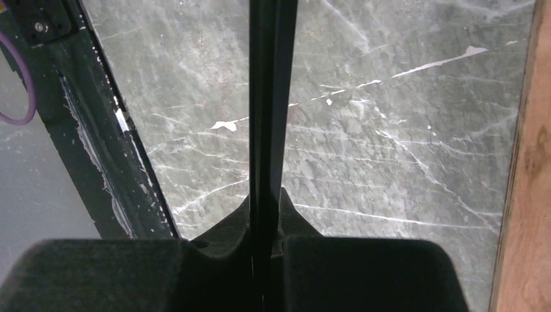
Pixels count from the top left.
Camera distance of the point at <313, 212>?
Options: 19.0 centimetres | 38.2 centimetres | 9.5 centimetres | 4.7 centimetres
38.2 centimetres
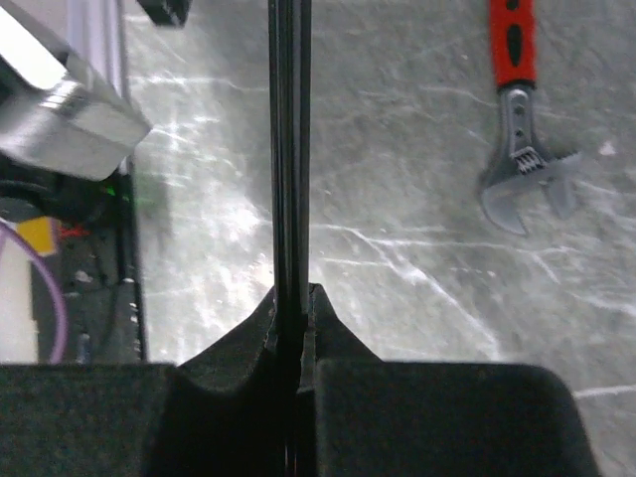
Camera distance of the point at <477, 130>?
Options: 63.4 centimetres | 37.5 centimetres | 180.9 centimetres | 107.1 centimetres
37.5 centimetres
